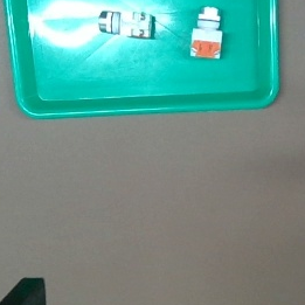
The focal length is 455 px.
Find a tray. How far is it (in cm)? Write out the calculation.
Pixel: (30, 5)
Endpoints: (7, 16), (276, 1)
Apparent size = √((276 − 7)² + (16 − 1)²) = 269 px
Real size ≈ 33.4 cm
Distance from the camera = focal length × real size / apparent size = 455 × 33.4 / 269 = 56.5 cm
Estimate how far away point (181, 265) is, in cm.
64.7
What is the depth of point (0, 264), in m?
0.65
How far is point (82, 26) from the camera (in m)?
0.58
